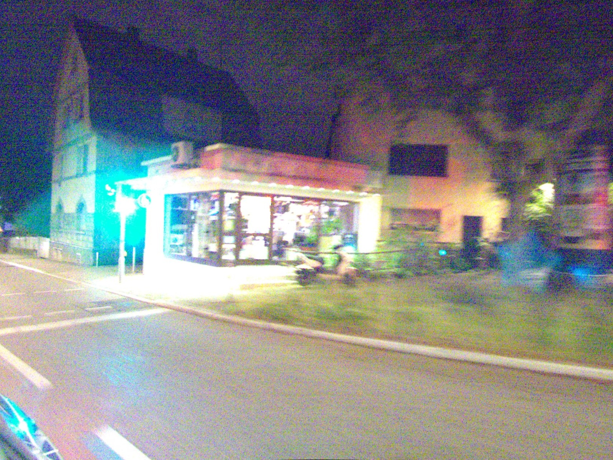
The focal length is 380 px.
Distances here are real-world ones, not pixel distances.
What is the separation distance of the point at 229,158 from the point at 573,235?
9361mm

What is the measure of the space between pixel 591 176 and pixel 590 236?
4.73 feet

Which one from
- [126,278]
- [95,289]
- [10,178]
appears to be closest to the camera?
[95,289]

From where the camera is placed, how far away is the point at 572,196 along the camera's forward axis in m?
9.24

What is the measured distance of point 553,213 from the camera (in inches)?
567

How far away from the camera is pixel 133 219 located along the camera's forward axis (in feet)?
69.3

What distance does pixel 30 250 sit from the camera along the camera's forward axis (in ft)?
101

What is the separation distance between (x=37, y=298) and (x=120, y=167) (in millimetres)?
11835

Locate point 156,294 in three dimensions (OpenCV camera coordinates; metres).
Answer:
(-3.87, 1.62, 10.05)

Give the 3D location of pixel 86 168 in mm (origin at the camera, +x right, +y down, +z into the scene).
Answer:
(-11903, -3257, 21281)

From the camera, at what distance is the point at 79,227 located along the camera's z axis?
867 inches

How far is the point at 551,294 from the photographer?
20.0 feet

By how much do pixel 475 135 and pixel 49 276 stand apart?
16876mm

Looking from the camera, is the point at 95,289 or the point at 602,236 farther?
the point at 95,289

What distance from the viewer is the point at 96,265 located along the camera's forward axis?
19720 mm

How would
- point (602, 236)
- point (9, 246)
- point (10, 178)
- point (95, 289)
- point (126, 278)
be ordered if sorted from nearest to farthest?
point (602, 236) → point (95, 289) → point (126, 278) → point (9, 246) → point (10, 178)

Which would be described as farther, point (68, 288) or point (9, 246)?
point (9, 246)

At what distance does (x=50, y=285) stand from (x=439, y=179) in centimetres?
1446

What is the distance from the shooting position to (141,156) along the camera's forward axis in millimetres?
21302

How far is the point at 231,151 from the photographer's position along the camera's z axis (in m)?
11.3

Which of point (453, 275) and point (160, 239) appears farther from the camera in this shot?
point (160, 239)

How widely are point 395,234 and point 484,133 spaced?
7.08 metres

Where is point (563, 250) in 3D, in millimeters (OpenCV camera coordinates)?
(6532, 510, 9426)
